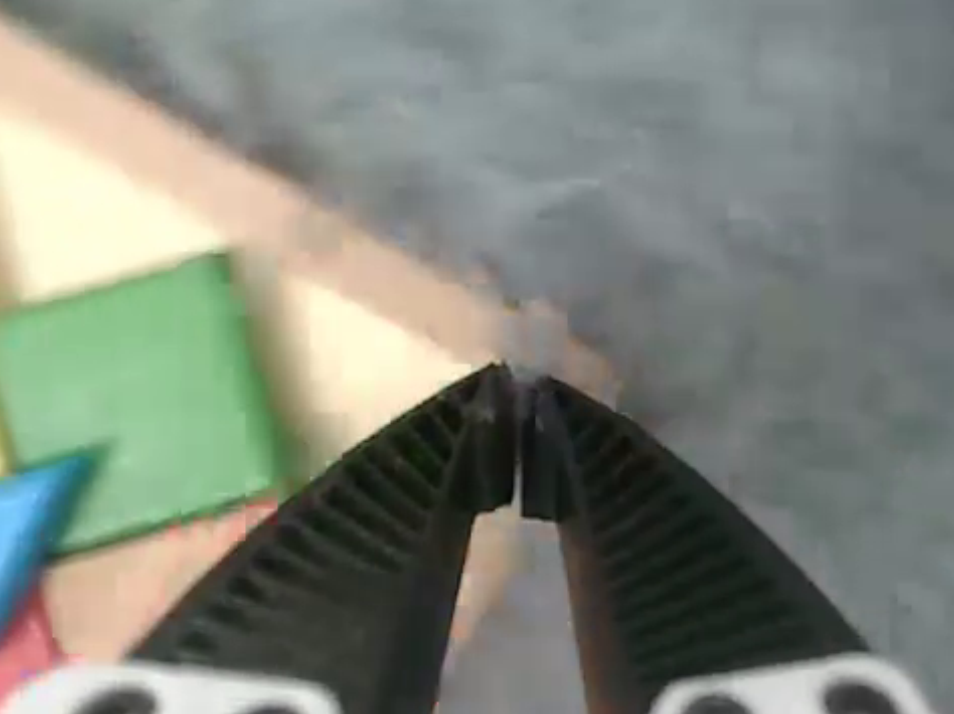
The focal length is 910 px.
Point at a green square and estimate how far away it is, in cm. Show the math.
Position in the image: (135, 393)
Edge pixels: (6, 442), (261, 368)
Size in pixels = √((261 - 6)² + (442 - 368)²) = 266 px
True size ≈ 3.9 cm
Depth = focal length × true size / size in pixels = 910 × 3.9 / 266 = 13.3 cm
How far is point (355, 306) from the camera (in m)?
0.143
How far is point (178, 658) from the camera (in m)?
0.079
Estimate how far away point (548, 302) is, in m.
0.146
